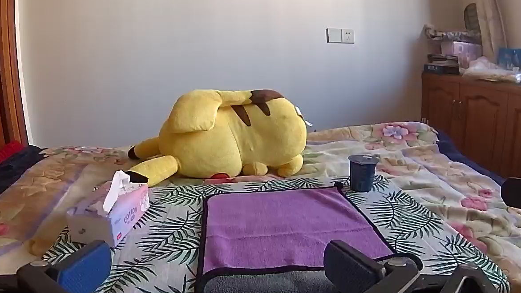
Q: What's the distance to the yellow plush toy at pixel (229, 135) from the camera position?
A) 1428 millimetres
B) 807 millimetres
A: B
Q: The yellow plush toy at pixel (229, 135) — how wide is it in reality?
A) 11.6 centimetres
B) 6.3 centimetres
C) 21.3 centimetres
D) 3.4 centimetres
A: C
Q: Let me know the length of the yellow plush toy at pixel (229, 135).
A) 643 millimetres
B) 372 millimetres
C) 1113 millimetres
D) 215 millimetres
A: B
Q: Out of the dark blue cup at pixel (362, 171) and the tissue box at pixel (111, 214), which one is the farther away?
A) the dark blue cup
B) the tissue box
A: A
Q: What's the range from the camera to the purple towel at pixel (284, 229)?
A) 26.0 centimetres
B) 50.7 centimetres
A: B
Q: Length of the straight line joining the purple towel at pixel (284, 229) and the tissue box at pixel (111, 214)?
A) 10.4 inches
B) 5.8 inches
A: A
